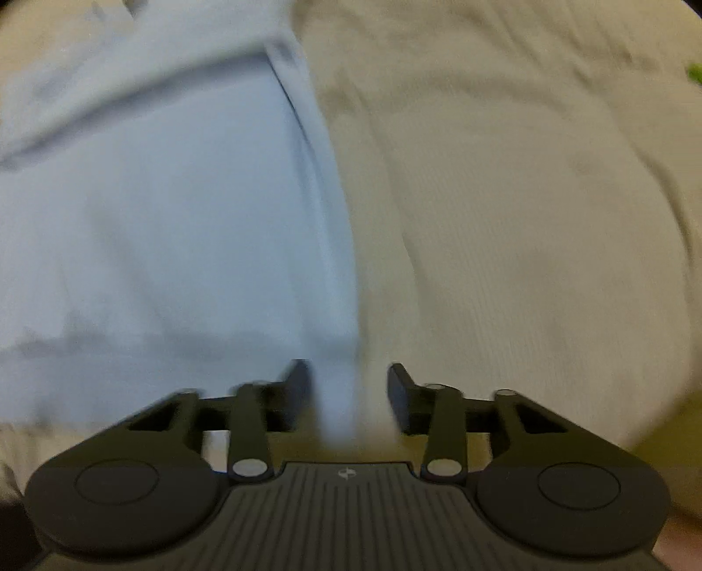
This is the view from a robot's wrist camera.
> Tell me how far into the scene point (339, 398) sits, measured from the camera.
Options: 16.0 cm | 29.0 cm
16.0 cm
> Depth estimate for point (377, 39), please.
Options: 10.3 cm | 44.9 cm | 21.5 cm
21.5 cm
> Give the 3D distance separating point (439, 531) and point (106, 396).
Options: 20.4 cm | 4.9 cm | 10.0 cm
20.4 cm
